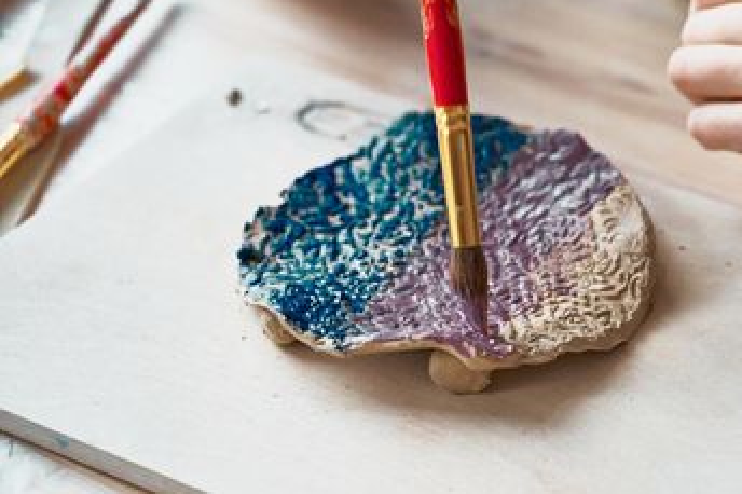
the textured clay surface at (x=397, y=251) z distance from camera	0.754 meters.
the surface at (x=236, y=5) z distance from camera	0.922 meters.
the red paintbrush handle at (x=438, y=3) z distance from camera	0.727 meters.
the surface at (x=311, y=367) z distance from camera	0.723 meters.
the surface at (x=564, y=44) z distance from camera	0.898 meters.
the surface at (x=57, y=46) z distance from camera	0.883 meters.
